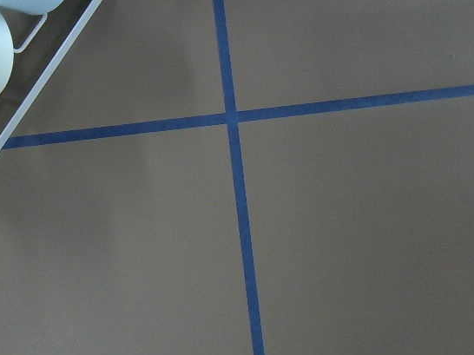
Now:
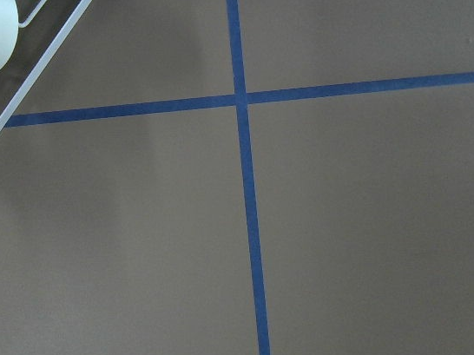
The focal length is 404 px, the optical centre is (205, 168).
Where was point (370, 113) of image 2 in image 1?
[357, 128]
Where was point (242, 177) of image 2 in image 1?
[234, 193]
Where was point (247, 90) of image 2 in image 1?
[238, 109]
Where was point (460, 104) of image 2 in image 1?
[445, 118]
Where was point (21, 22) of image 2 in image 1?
[16, 48]
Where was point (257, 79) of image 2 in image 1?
[247, 98]
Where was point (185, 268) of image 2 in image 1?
[180, 283]
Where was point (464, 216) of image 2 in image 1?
[453, 227]
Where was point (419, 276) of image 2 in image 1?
[410, 287]
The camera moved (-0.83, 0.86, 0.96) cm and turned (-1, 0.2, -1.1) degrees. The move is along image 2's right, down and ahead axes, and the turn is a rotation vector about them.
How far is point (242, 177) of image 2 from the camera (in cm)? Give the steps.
Match in image 1: (234, 193)
Lens distortion: small
Without the rotation = (234, 193) rotated by (1, -0.2, 1.1) degrees = (232, 186)
Parallax in x = 232 - 242 = -10 px
Pixels from centre = 232 - 205 = 27 px
Depth = (focal length · move right - pixels from centre · move ahead) / parallax = (404 · (-0.83) - 27 · 0.96) / (-10) = (-335.32 - 25.92) / (-10) = -361.24 / (-10) = 36.1 cm
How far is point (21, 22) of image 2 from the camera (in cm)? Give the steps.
Match in image 1: (16, 48)
Lens distortion: small
Without the rotation = (16, 48) rotated by (1, -0.2, 1.1) degrees = (16, 36)
Parallax in y = 36 - 22 = 14 px
Pixels from centre = 36 - 168 = -132 px
Depth = (focal length · move down - pixels from centre · move ahead) / parallax = (404 · 0.86 - (-132) · 0.96) / 14 = (347.44 - (-126.72)) / 14 = 474.16 / 14 = 33.9 cm
